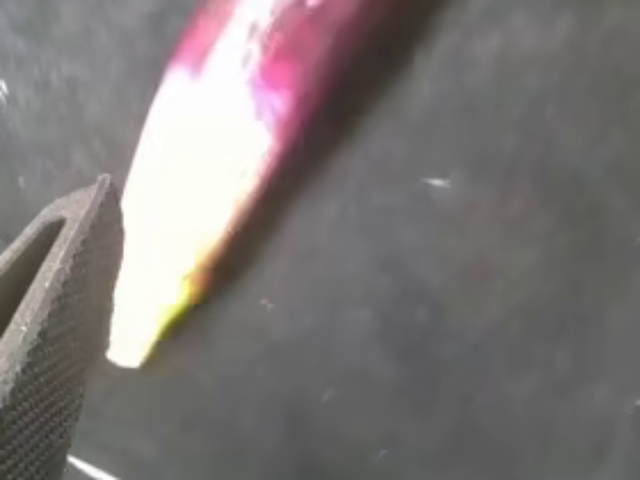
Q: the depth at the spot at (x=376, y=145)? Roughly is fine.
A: The spot at (x=376, y=145) sits about 22 cm away.
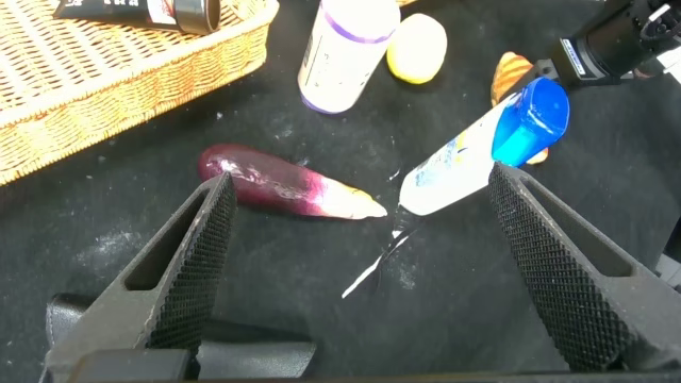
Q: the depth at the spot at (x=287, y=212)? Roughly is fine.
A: The spot at (x=287, y=212) sits about 29 cm away.
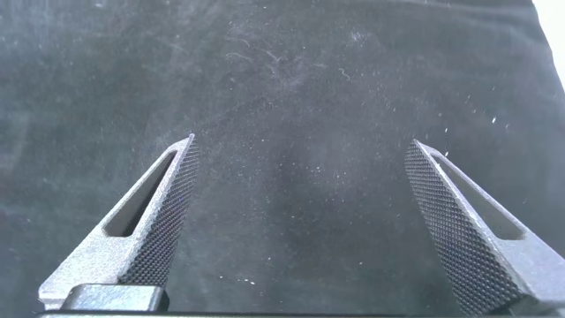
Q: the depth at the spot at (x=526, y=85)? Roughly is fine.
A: The spot at (x=526, y=85) sits about 26 cm away.
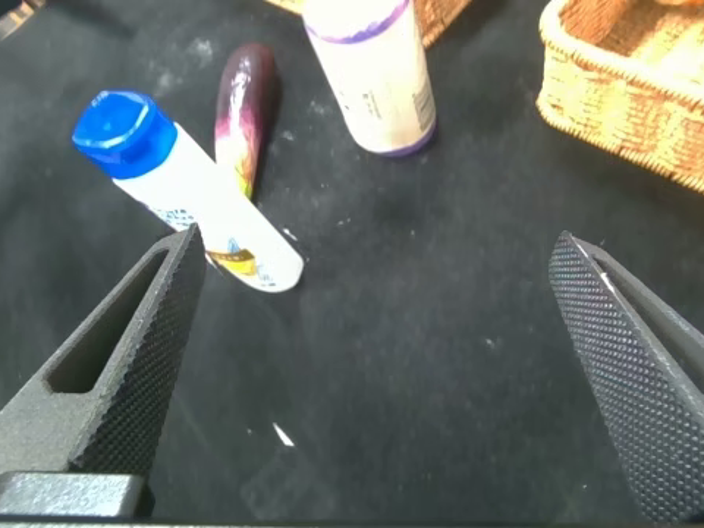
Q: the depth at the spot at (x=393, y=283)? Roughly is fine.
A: The spot at (x=393, y=283) sits about 31 cm away.
